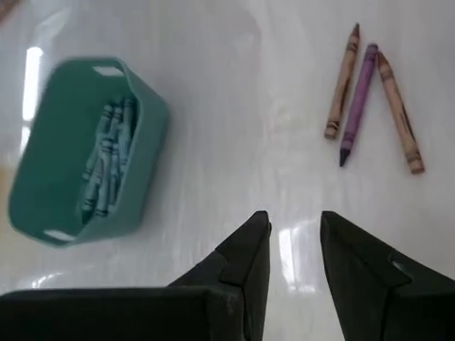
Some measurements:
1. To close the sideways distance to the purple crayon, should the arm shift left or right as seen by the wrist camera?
Right
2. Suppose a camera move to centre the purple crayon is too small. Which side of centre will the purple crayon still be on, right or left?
Right
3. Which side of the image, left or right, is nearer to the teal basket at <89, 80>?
Left
